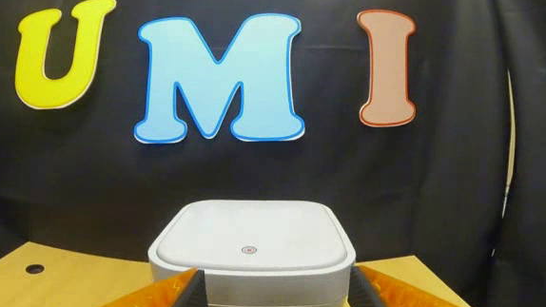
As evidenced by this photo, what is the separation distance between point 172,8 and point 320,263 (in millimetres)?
608

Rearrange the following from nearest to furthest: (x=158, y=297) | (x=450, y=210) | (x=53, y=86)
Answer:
(x=158, y=297)
(x=53, y=86)
(x=450, y=210)

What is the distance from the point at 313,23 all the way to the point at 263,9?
0.108 meters

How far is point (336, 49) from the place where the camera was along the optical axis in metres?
0.581

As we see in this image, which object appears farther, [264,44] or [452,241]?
[452,241]

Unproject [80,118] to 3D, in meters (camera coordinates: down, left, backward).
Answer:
(-0.085, 0.429, -0.574)

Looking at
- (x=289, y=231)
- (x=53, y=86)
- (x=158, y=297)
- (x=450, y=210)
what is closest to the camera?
(x=158, y=297)

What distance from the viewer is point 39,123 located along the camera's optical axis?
566 millimetres

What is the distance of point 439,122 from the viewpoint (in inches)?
25.56

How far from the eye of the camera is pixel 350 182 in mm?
656

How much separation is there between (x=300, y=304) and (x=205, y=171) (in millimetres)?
411

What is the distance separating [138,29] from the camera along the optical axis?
1.818 feet

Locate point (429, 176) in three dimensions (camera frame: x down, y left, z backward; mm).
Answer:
(67, -385, -679)

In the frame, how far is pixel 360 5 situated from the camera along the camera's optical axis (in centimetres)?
57.5

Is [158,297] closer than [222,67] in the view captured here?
Yes

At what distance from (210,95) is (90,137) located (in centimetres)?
29.5

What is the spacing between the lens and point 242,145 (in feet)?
1.957

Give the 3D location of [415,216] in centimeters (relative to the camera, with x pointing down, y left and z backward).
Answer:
(18.4, -36.1, -70.0)

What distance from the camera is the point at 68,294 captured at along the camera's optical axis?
0.466 metres

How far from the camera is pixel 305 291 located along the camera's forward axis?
244 millimetres

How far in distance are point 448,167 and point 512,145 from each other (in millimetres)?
183

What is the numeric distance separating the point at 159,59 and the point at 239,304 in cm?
52.4

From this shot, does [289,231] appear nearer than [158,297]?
No
